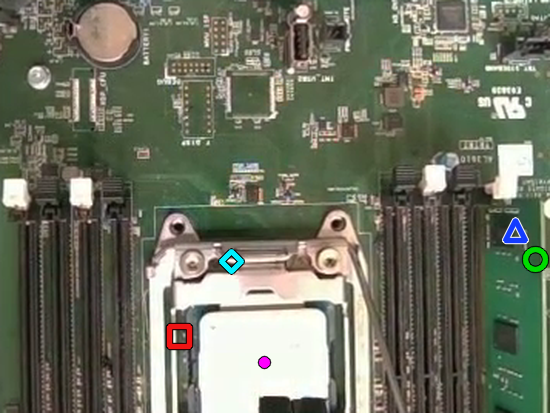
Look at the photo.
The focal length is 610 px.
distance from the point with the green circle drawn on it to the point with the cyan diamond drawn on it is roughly 0.10 meters
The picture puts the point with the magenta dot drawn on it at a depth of 0.21 meters.
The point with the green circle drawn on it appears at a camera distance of 0.19 meters.
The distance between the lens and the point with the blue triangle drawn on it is 0.20 meters.
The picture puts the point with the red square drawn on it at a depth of 0.21 meters.
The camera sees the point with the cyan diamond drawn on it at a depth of 0.21 meters.
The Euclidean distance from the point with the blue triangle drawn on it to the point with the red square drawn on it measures 0.12 meters.
